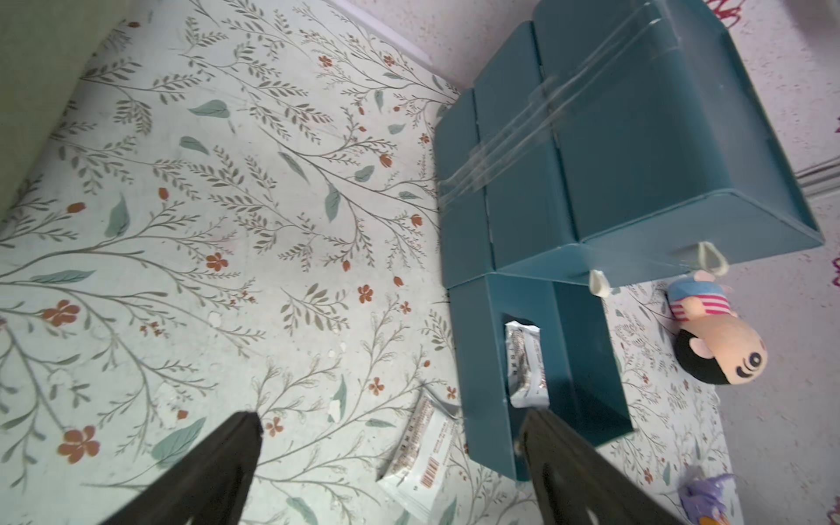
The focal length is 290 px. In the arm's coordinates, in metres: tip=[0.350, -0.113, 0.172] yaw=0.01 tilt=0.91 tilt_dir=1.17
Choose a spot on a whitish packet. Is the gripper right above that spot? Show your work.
Whitish packet: at (412, 480)
Where the gripper would land: (304, 393)
Gap right in the picture ≈ 0.091 m
Gap up in the picture ≈ -0.065 m
Picture right, in the arm's axes = (cos(yaw), sin(yaw)) = (cos(0.01), sin(0.01)) = (1.000, 0.010)
Picture up, in the arm's axes = (-sin(yaw), cos(yaw)) = (-0.010, 1.000)
Move = gap right × picture right + gap up × picture up = 0.091 × (1.000, 0.010) + (-0.065) × (-0.010, 1.000) = (0.092, -0.064) m
Target = tip + move = (0.350, -0.113) + (0.092, -0.064) = (0.442, -0.177) m
Length of the move = √(0.092² + (-0.064)²) = 0.112 m
Lined up (within 0.02 m)? 0.112 ≥ 0.02, so no
